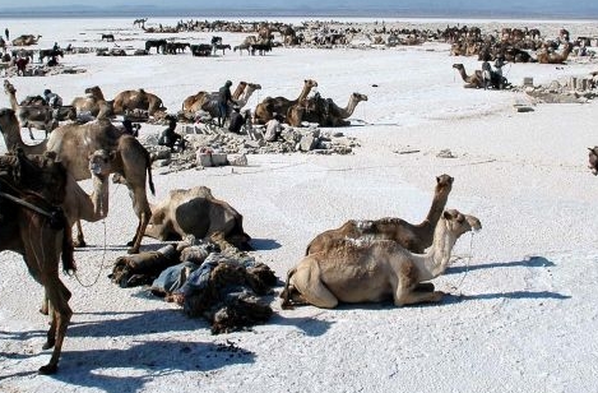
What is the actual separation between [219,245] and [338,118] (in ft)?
41.5

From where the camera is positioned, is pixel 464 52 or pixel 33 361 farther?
pixel 464 52

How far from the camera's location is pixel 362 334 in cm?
777

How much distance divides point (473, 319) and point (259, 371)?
8.46 feet

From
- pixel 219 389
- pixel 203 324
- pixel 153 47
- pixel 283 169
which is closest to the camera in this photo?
pixel 219 389

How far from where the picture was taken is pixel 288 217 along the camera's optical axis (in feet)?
40.0

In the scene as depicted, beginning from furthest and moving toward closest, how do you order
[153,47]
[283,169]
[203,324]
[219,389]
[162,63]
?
[153,47] → [162,63] → [283,169] → [203,324] → [219,389]

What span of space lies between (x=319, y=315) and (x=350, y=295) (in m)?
0.43

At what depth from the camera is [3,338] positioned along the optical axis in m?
7.75

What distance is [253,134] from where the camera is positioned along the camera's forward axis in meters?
19.9

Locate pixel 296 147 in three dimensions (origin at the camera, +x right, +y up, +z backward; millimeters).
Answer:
(-68, 1214, -18303)

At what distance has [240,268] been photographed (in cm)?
871

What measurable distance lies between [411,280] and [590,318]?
1.94 meters

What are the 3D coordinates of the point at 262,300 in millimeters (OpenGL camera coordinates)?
(-435, -1213, -8671)

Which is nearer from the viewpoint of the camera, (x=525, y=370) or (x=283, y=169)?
(x=525, y=370)

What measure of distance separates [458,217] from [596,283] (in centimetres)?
198

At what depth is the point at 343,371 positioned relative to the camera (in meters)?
7.02

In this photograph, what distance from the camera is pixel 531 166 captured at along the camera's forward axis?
634 inches

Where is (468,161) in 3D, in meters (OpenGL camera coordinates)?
(3.71, 0.77, -16.51)

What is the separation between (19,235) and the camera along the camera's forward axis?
7.09 metres

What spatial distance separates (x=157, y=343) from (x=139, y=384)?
0.85 metres

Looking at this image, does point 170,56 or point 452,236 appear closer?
point 452,236

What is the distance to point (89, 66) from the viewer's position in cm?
3855
